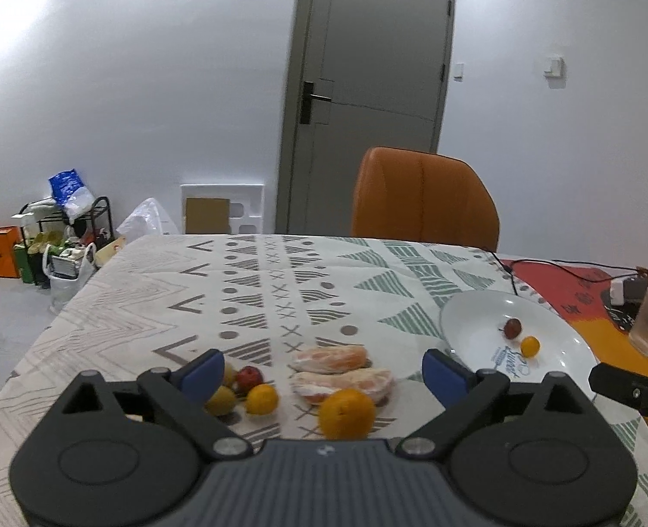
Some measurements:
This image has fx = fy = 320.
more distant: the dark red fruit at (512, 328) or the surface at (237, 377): dark red fruit at (512, 328)
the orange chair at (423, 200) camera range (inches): 33.6
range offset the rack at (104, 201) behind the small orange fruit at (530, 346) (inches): 46.9
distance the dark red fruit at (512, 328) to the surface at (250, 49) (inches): 64.7
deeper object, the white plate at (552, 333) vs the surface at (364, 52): surface at (364, 52)
